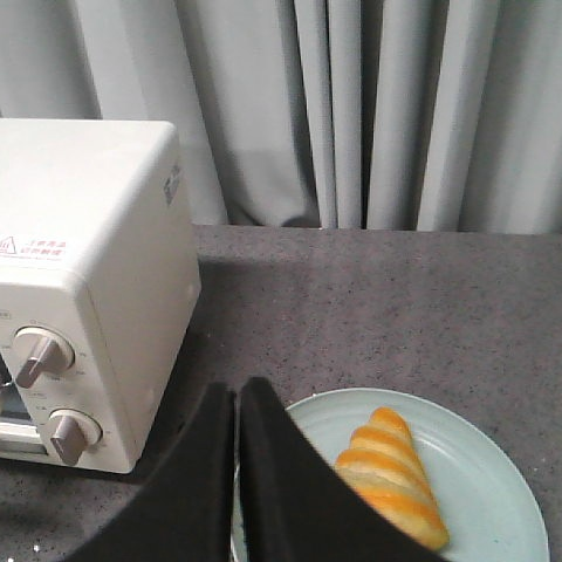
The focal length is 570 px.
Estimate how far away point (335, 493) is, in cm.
7.4
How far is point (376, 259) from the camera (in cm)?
61.9
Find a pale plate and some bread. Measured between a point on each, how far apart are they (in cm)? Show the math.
Pale plate: at (489, 509), depth ≈ 38.9 cm
Bread: at (381, 467), depth ≈ 37.7 cm
Gap in the image plane ≈ 8.3 cm
Depth gap = 38.9 - 37.7 = 1.2 cm
Straight-line distance = √(gap in the image plane² + depth gap²) = √(8.3² + 1.2²) = 8.4 cm
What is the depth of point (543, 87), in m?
0.576
